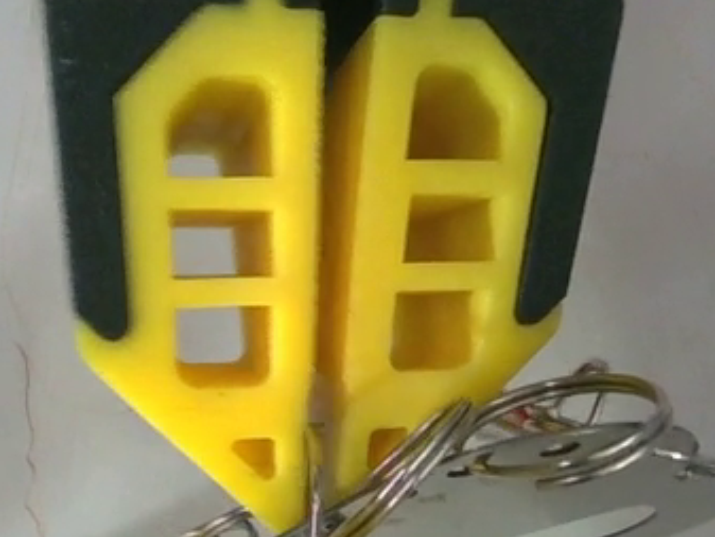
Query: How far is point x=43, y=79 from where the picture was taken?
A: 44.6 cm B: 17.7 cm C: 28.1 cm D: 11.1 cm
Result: C
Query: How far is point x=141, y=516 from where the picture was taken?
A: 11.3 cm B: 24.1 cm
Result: B
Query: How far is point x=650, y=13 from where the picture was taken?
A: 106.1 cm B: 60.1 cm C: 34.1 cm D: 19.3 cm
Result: C
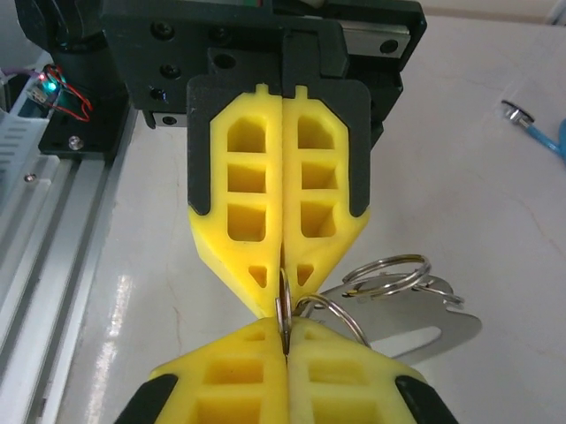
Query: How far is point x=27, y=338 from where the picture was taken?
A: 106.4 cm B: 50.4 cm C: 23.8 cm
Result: C
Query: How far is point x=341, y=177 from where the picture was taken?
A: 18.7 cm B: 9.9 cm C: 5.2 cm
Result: B
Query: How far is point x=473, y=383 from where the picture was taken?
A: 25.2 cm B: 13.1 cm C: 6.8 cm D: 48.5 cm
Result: A
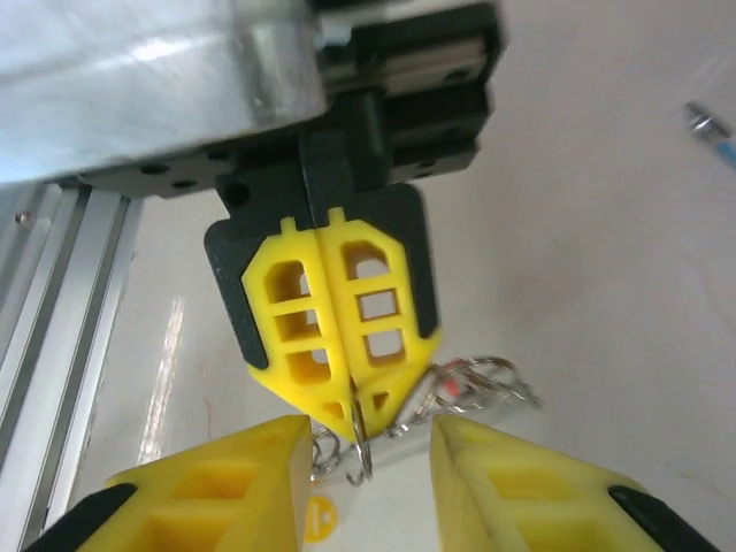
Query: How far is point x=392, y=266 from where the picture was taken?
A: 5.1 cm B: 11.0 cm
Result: B
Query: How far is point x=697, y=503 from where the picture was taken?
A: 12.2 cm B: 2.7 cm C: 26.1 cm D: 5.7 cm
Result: C
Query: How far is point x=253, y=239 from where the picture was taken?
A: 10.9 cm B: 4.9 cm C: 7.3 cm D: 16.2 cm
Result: A
